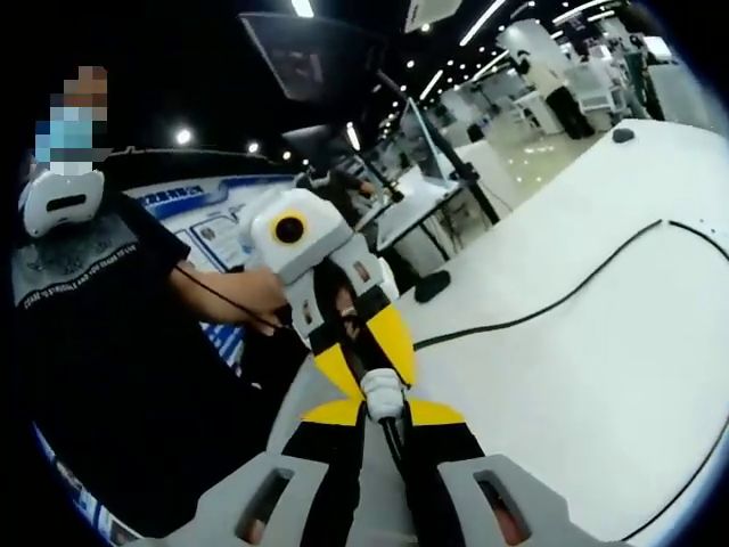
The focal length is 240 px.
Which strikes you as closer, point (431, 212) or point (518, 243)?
point (518, 243)

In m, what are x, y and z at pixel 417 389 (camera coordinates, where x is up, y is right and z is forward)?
(-0.171, 0.070, 0.361)

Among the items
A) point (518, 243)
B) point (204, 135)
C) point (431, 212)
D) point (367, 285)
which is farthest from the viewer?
point (204, 135)

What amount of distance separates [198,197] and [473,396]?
2.605 m

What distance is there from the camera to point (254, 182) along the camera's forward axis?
284.7cm

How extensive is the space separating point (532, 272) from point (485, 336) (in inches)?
5.87

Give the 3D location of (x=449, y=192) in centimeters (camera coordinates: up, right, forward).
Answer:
(22.3, 18.2, 53.7)

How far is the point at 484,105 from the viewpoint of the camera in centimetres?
381.8

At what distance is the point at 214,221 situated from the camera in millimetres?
1903

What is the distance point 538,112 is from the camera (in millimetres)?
2341

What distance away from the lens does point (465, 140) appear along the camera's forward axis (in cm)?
369.1

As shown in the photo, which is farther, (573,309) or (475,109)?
(475,109)

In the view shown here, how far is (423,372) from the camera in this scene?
384mm

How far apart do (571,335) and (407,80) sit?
5.532 metres

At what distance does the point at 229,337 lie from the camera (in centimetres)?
146.9

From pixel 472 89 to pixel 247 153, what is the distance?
478.4cm

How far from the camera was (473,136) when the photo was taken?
4.064 metres

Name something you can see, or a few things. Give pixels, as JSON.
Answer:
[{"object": "thin dark cable", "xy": [393, 440]}]
